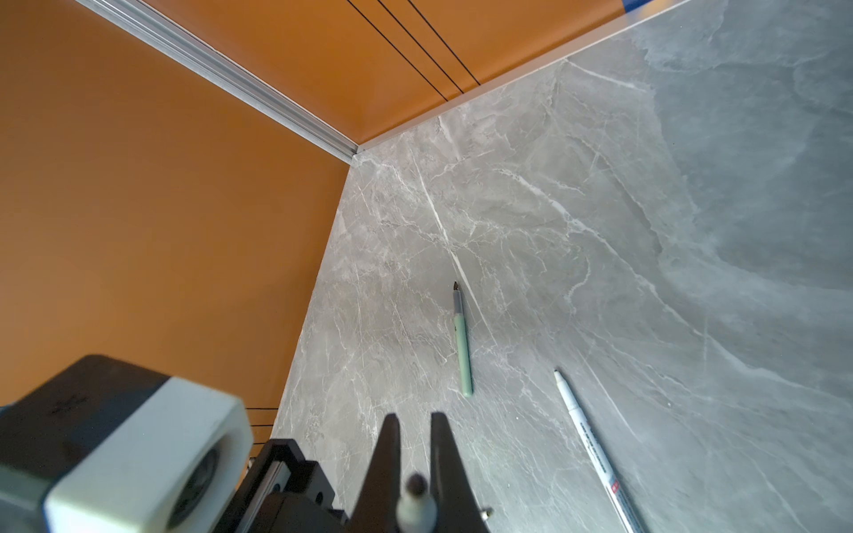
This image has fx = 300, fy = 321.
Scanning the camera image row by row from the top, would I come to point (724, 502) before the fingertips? No
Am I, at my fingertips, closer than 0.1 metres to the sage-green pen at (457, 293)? No
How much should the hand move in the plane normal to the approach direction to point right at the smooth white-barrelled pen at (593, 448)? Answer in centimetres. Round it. right: 13 and down: 13
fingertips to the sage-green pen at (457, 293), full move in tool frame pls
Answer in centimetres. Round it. right: 5, down: 11 and forward: 24
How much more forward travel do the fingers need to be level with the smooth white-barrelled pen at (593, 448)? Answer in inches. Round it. 3
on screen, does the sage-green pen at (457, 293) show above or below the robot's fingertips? Above
